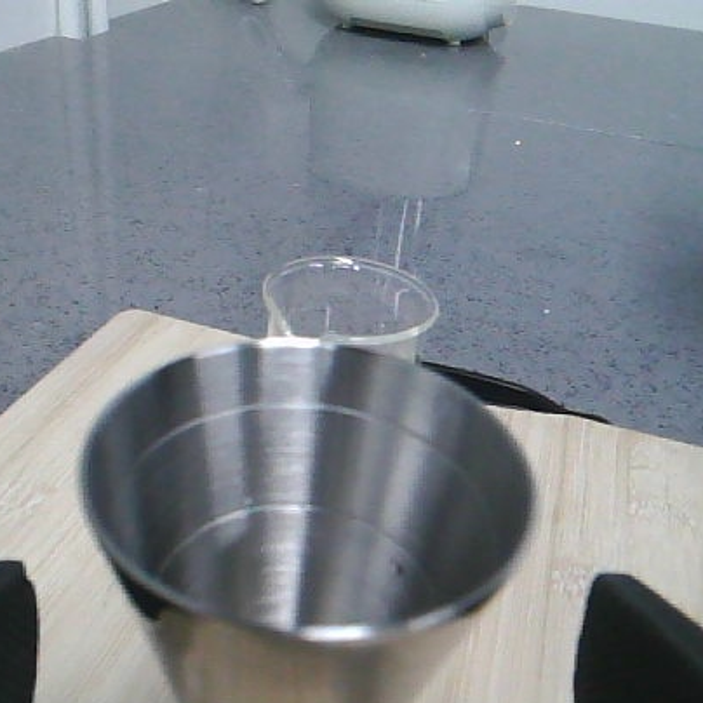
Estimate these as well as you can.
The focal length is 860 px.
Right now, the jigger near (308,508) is 0.016 meters from the gripper tips.
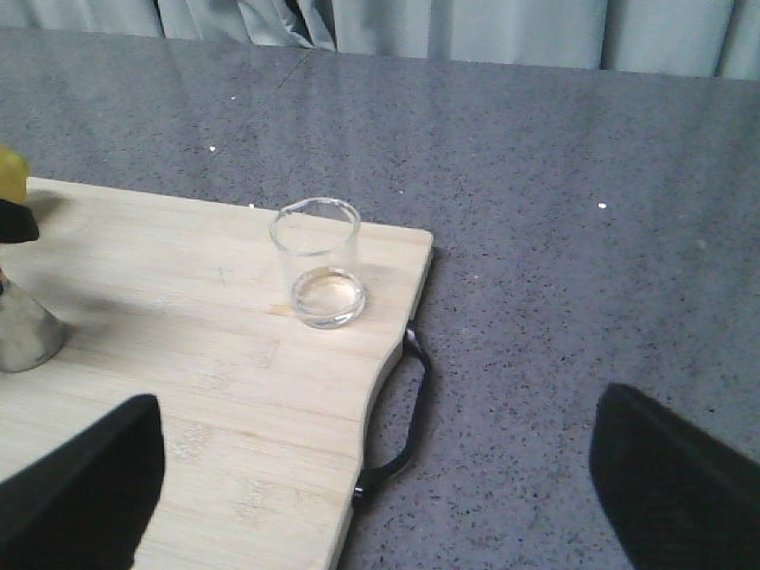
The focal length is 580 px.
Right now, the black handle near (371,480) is 0.166 meters from the gripper tips.
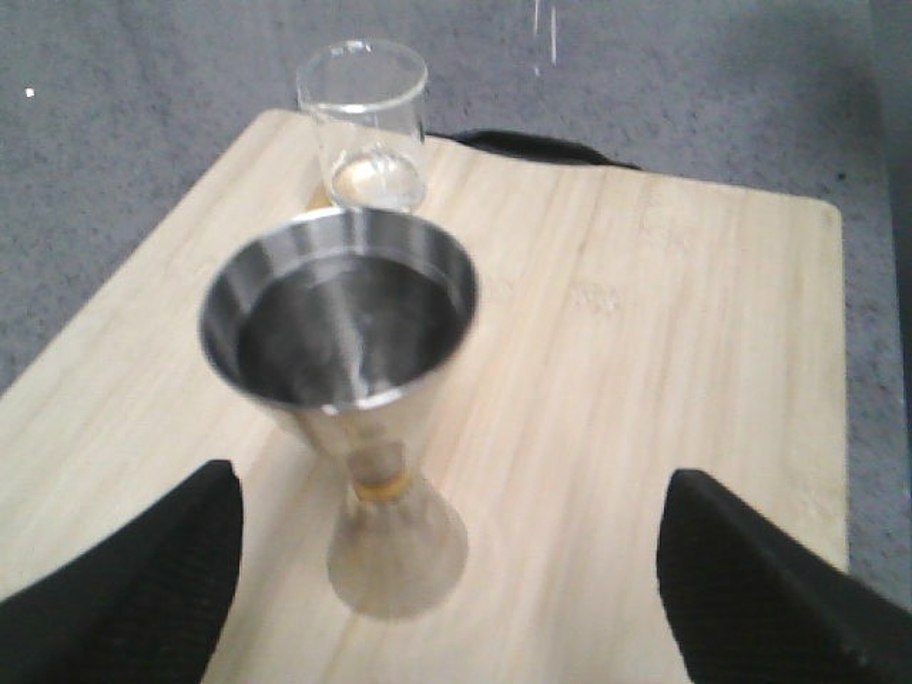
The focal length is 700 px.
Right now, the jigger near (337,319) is 0.050 meters from the gripper tips.
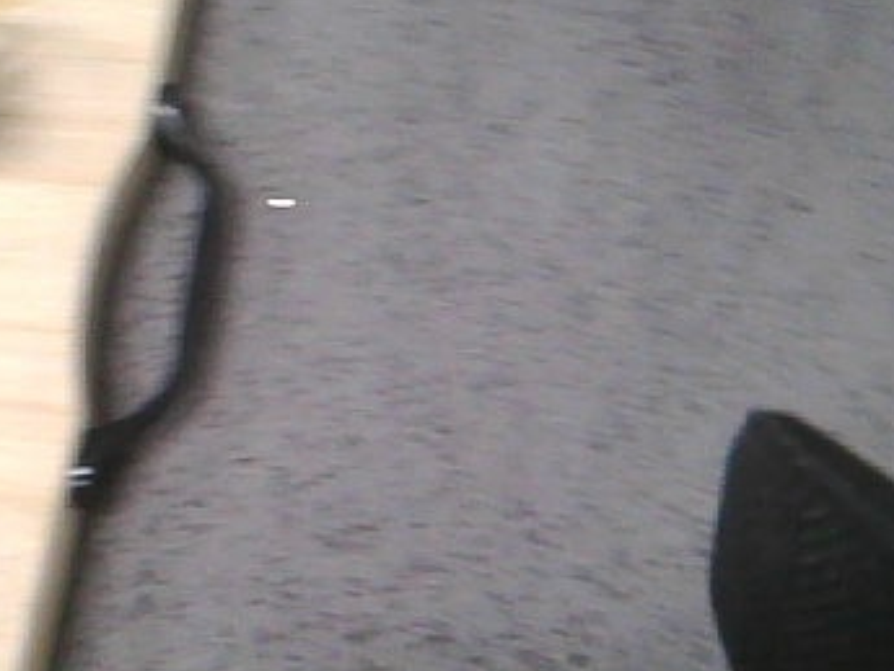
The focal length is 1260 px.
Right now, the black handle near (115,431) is 0.176 meters from the gripper tips.
